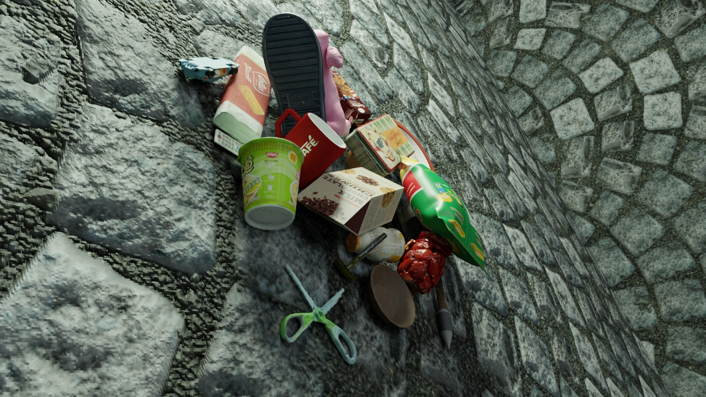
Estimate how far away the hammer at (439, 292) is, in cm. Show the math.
Opposite edges: (405, 203), (452, 341)
Real size across the view ≈ 30.1 cm
Size in pixels = sqrt((452 - 405)^2 + (341 - 203)^2) = 146 px
Focal length ≈ 510 px
Distance from the camera = focal length * real size / size in pixels = 510 * 30.1 / 146 = 105.1 cm
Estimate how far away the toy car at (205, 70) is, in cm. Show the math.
Opposite edges: (180, 66), (239, 66)
Real size across the view ≈ 9.5 cm
Size in pixels = 239 - 180 = 59 px
Distance from the camera = focal length * real size / size in pixels = 510 * 9.5 / 59 = 82.1 cm
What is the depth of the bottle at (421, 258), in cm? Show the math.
Opposite edges: (434, 233), (412, 291)
Real size across the view ≈ 11.6 cm
Size in pixels = sqrt((434 - 412)^2 + (291 - 233)^2) = 62 px
Distance from the camera = focal length * real size / size in pixels = 510 * 11.6 / 62 = 95.4 cm
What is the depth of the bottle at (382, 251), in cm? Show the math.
Opposite edges: (345, 242), (405, 244)
Real size across the view ≈ 10.7 cm
Size in pixels = sqrt((405 - 345)^2 + (244 - 242)^2) = 60 px
Distance from the camera = focal length * real size / size in pixels = 510 * 10.7 / 60 = 91.0 cm
